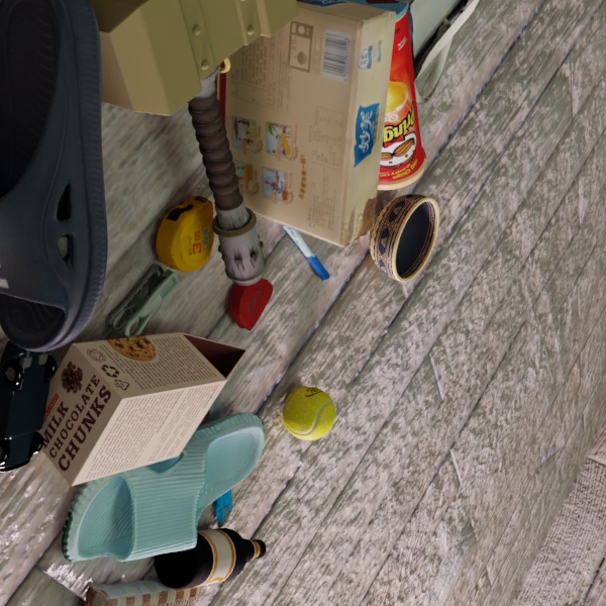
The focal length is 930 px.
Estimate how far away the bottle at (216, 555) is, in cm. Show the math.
Edges: (154, 567), (265, 544)
Actual size ≈ 13.2 cm
Size in pixels = sqrt((265 - 154)^2 + (567 - 544)^2) = 113 px
Depth = focal length * actual size / size in pixels = 930 * 13.2 / 113 = 108.6 cm
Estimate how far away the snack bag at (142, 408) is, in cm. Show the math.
Edges: (50, 381), (227, 381)
Actual size ≈ 16.1 cm
Size in pixels = 227 - 50 = 177 px
Depth = focal length * actual size / size in pixels = 930 * 16.1 / 177 = 84.6 cm
